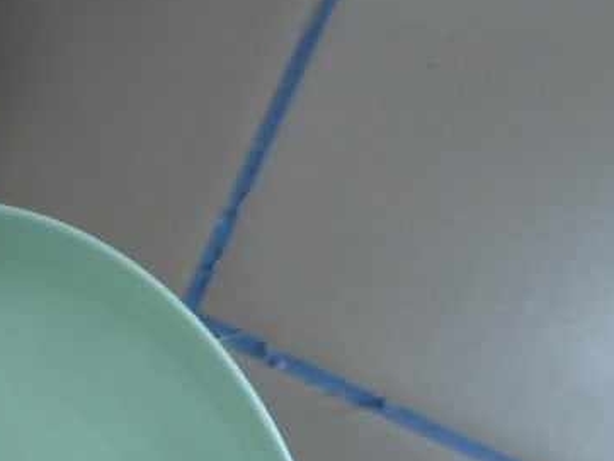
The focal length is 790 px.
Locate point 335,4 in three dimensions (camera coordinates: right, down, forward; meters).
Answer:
(0.016, -0.124, 0.436)

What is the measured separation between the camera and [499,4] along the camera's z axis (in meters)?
0.48

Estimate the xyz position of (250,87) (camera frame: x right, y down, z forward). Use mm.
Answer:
(-29, -75, 413)

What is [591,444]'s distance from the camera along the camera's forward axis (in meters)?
0.50

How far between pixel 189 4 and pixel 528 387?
296 mm

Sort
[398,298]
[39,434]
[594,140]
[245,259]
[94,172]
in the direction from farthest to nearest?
[594,140]
[398,298]
[245,259]
[94,172]
[39,434]

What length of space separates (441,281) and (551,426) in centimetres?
12.0

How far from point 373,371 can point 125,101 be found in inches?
7.71

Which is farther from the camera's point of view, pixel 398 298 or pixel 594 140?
pixel 594 140

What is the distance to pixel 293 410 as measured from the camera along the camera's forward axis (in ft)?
1.36

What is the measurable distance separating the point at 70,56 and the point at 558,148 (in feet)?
0.98

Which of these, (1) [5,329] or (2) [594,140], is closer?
(1) [5,329]

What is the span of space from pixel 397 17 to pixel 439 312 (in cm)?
17.0

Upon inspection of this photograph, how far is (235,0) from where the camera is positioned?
0.41m

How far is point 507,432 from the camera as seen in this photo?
47.4cm

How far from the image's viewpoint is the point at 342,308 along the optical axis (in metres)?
0.43

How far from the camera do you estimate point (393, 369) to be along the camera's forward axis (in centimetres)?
44.3

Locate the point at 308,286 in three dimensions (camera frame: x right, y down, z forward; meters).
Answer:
(0.001, 0.030, 0.422)

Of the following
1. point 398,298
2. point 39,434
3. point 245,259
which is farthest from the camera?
point 398,298

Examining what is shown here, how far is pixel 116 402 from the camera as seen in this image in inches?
7.63

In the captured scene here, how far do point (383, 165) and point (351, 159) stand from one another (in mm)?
21

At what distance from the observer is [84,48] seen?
0.38m
